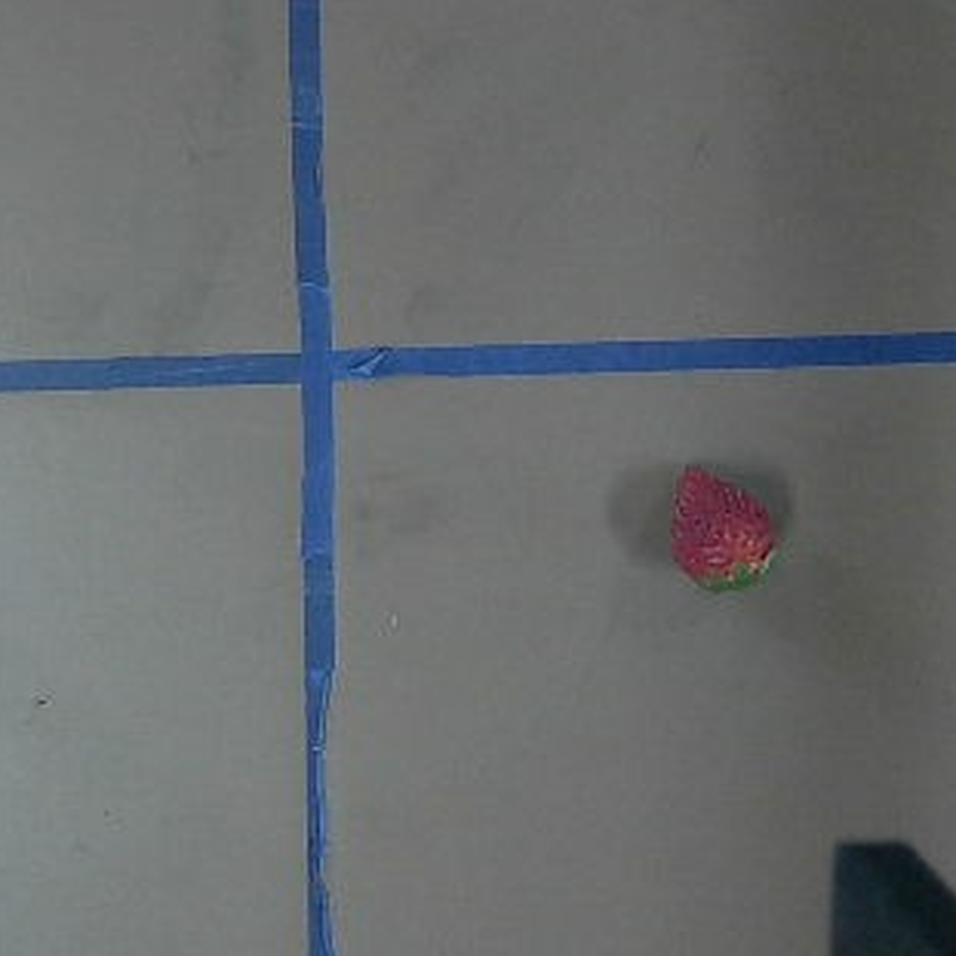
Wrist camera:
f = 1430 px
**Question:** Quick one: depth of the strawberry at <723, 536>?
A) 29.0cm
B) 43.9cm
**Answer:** B)

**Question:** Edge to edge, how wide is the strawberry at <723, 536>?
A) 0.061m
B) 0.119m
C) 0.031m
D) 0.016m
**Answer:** C)

